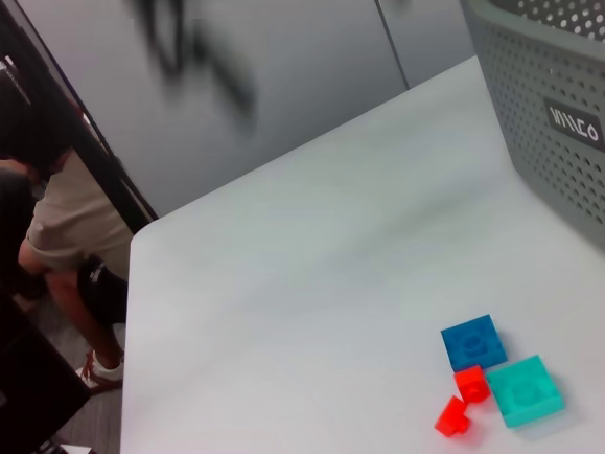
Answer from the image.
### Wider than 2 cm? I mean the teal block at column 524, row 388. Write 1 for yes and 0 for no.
1

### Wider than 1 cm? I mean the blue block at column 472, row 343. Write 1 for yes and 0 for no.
1

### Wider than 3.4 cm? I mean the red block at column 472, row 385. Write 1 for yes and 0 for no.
0

